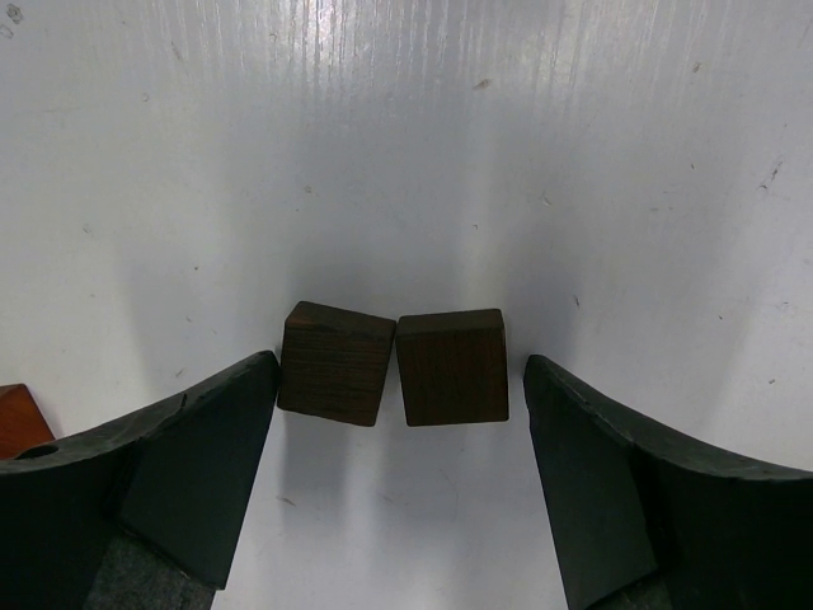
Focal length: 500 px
### Would moving the gripper leftward in the image take it from the square-set dark block @ x=452, y=365 toward the reddish-brown block @ x=23, y=428?
yes

### If a zoomed-in crop is centered on the square-set dark block @ x=452, y=365 and I want it on the reddish-brown block @ x=23, y=428 instead, which way do I slide the crop, right or left?
left

